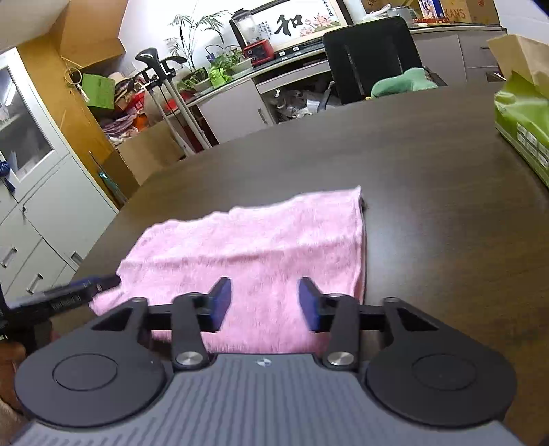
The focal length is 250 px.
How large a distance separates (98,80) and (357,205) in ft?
7.596

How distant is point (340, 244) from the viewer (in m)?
0.205

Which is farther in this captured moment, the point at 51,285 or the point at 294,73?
the point at 294,73

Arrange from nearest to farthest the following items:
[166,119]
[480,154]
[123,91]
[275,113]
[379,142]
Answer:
[480,154] < [379,142] < [166,119] < [275,113] < [123,91]

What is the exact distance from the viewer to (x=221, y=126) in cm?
159.4

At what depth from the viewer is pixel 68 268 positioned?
0.952 m

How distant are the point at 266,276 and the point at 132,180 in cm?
156.6

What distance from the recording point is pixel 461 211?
0.179m

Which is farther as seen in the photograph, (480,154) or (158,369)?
(480,154)

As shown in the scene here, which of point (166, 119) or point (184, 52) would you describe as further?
point (184, 52)

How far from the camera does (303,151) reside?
15.02 inches

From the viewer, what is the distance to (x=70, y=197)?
3.314 feet

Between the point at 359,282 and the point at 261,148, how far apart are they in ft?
1.145

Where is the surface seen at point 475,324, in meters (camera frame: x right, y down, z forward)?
(0.134, 0.064, 0.114)

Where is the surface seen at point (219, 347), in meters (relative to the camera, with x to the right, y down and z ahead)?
(-0.036, 0.095, 0.179)

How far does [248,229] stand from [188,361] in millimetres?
222

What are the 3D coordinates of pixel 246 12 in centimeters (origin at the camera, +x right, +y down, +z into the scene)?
(-13.6, -145.5, 131.3)

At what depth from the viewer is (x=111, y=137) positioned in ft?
5.592

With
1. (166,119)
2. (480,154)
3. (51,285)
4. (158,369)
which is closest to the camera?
(158,369)

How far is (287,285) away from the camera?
199 mm

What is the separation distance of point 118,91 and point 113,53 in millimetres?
448

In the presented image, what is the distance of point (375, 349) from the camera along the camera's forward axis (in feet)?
0.425

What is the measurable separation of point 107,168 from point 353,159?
1672mm
